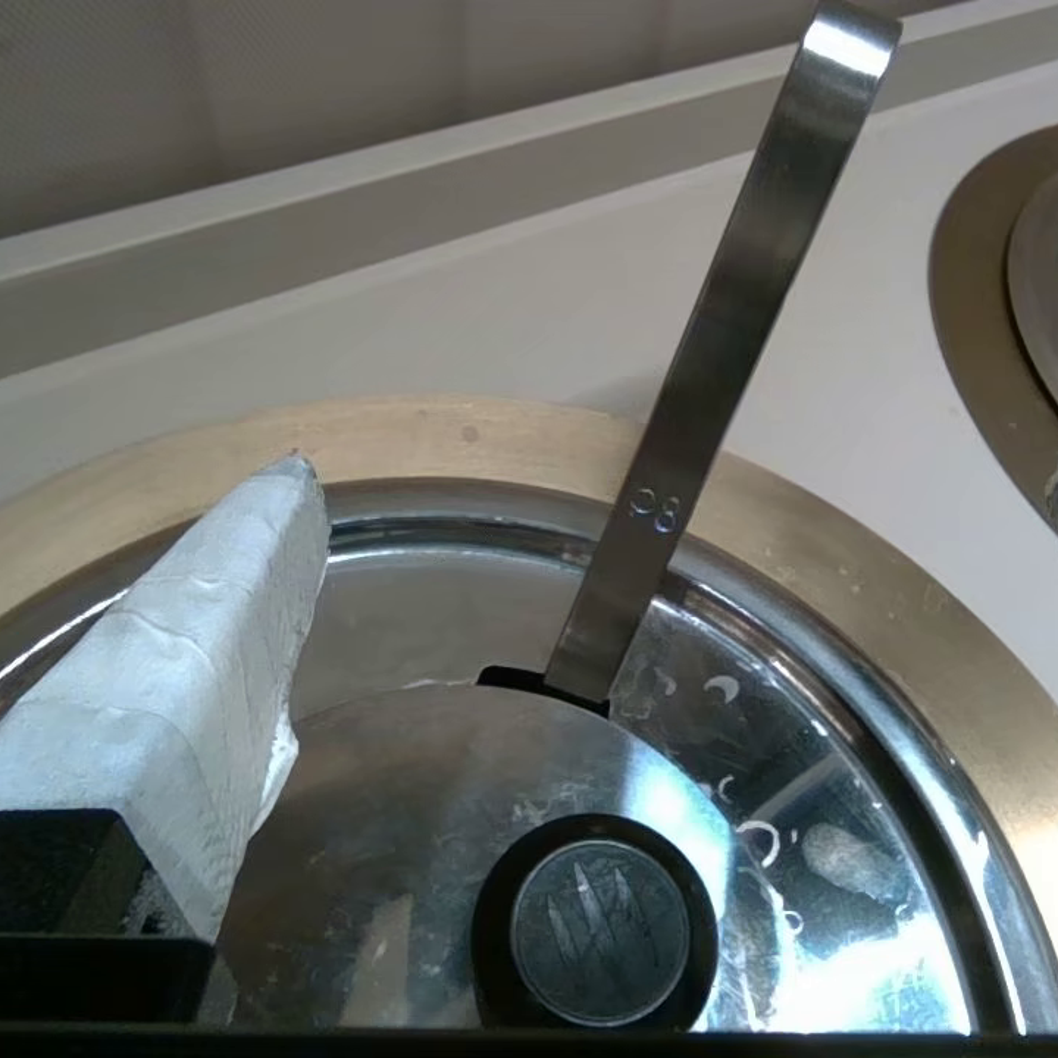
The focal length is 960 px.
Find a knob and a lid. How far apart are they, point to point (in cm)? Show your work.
Knob: at (595, 925), depth ≈ 16.7 cm
Lid: at (371, 839), depth ≈ 19.1 cm
Gap in the image plane ≈ 4.6 cm
Depth gap = 19.1 − 16.7 = 2.4 cm
Distance = √(gap in the image plane² + depth gap²) = √(4.6² + 2.4²) = 5.2 cm
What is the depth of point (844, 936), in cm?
19.1
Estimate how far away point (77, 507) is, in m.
0.219
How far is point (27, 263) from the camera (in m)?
0.234
